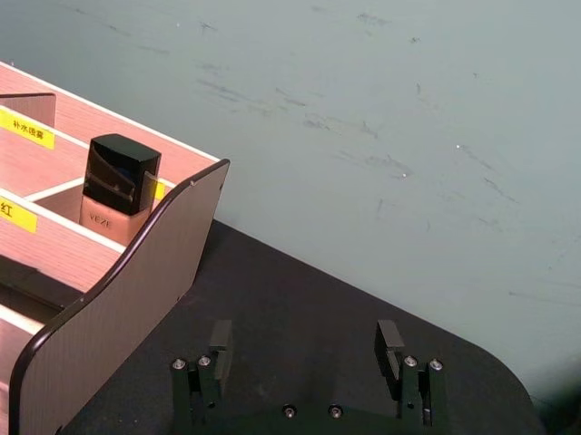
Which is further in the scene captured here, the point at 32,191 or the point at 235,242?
the point at 235,242

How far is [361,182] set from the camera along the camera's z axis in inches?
16.89

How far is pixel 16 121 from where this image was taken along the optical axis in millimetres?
262

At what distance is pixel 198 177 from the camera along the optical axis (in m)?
0.246

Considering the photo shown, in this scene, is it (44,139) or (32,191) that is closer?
(44,139)

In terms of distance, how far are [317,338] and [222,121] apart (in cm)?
28.1

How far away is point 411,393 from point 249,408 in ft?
0.575

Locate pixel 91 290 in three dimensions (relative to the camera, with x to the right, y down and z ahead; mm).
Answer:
(-99, 37, 179)

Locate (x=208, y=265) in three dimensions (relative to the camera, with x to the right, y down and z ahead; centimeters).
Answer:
(-8.7, 5.2, 39.0)

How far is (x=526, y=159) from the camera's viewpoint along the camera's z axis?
1.224 feet

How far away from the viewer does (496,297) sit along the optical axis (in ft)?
1.430

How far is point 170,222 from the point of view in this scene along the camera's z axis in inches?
8.97

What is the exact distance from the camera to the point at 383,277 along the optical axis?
0.467 metres

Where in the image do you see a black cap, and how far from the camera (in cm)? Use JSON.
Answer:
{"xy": [116, 181], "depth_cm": 22.5}

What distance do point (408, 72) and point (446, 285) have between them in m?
0.261

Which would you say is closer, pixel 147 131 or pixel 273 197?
pixel 147 131

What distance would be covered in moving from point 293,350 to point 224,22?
0.362 m

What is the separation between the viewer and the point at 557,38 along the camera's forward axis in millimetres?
330
